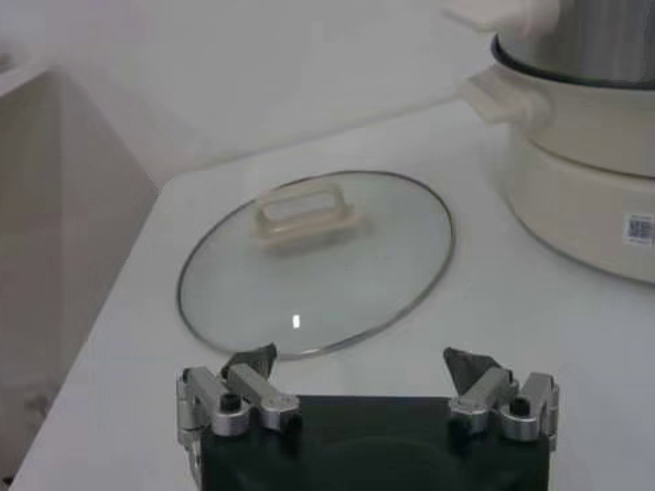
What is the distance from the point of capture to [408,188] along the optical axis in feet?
1.599

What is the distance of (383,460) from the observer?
13.0cm

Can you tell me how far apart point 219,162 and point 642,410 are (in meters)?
0.615

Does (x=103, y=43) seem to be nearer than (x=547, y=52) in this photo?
No

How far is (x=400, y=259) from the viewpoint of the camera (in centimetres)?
40.1

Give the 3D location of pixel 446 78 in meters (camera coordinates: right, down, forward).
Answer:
(0.174, -0.244, 0.634)

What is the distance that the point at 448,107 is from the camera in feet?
2.071

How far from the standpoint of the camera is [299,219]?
1.385ft

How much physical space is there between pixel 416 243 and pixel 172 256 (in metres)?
0.280

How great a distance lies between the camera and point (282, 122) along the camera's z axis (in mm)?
663

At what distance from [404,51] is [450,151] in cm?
18.0

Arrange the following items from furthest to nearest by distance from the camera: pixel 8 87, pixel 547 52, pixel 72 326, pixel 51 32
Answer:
pixel 72 326, pixel 51 32, pixel 8 87, pixel 547 52

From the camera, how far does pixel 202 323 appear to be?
0.400m

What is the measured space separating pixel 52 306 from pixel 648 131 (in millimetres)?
945

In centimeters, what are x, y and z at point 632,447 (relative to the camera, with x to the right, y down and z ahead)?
(16.9, 11.1, 23.2)

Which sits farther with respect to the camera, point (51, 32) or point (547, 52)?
point (51, 32)

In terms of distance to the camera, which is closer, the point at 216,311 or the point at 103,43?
the point at 216,311

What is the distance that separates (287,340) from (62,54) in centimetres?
51.5

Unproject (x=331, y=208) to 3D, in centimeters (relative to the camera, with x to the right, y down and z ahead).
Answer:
(0.4, -3.5, 41.9)

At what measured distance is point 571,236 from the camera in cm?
32.3

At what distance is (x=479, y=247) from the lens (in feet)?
1.264

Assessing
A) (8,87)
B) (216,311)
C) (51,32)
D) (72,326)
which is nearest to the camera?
(216,311)

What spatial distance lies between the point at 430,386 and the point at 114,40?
1.915ft
